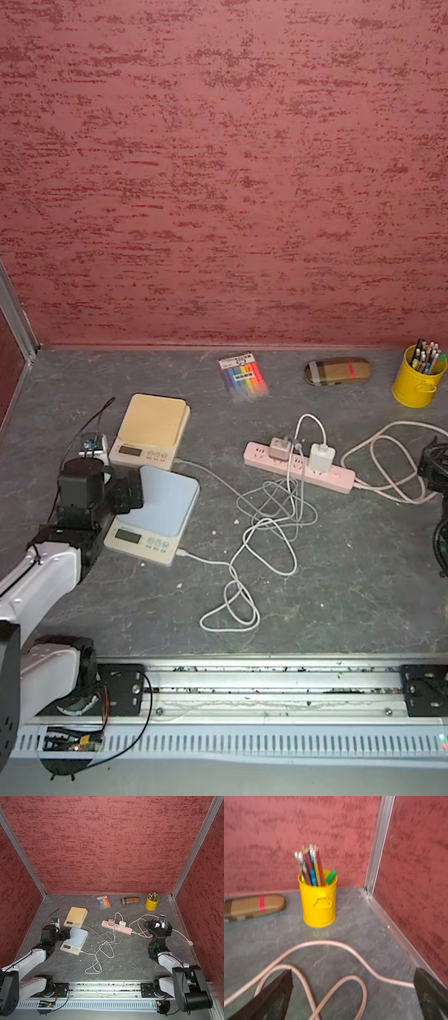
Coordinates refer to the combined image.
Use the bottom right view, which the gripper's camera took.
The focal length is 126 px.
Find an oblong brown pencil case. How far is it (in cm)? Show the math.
Location: (248, 907)
Opposite edges: (246, 896), (249, 918)
Apparent size = sqrt((249 - 246)^2 + (918 - 896)^2) = 22 px
True size: about 5.7 cm
Depth = focal length * true size / apparent size = 126 * 5.7 / 22 = 32.6 cm
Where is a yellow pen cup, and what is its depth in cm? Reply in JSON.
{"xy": [319, 904], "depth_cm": 29.6}
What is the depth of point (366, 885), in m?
0.576
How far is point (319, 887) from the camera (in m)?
0.273
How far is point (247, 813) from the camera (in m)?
0.324
